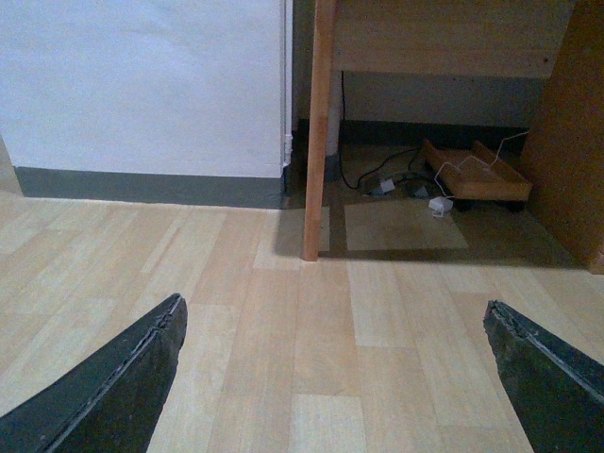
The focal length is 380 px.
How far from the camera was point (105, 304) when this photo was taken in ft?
2.730

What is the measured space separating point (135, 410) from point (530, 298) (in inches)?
39.58

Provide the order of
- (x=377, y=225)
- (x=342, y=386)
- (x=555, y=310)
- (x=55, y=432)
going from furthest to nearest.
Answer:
(x=377, y=225)
(x=555, y=310)
(x=342, y=386)
(x=55, y=432)

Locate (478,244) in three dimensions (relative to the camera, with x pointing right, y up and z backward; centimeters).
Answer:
(50.8, -3.7, -108.0)

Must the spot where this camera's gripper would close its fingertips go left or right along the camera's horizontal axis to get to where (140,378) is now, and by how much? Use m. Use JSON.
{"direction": "left", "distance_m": 0.042}

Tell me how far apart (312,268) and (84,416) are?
35.69 inches

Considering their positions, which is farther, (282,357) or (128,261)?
(128,261)

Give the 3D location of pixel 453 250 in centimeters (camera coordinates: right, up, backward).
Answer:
(42.4, -5.2, -104.9)

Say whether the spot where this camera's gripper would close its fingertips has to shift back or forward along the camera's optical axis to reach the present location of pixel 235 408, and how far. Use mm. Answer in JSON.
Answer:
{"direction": "forward", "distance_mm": 532}

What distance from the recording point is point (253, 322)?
807mm

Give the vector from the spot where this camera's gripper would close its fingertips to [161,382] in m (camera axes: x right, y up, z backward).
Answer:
(-0.041, -0.013, 0.015)

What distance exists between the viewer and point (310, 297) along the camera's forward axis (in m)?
0.871

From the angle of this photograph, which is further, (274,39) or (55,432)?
(274,39)

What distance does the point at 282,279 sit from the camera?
3.028ft

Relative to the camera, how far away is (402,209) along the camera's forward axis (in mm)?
1247

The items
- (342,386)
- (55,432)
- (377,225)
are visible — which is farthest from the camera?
(377,225)

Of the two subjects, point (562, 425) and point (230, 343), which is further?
point (230, 343)

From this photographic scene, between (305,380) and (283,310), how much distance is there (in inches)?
7.30

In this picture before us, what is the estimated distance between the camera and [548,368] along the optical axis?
7.7 cm

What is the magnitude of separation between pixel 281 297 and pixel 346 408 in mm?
300

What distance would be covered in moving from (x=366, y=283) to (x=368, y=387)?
29.4cm

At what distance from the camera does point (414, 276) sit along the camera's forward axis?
0.948 metres

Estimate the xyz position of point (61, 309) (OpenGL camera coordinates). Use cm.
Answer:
(-52.3, -16.8, -81.4)

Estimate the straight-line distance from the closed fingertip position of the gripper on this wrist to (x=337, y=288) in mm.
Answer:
814

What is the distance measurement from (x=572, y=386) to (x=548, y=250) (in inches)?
46.61

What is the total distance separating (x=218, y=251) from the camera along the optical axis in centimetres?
100.9

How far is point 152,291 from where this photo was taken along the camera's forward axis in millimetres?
871
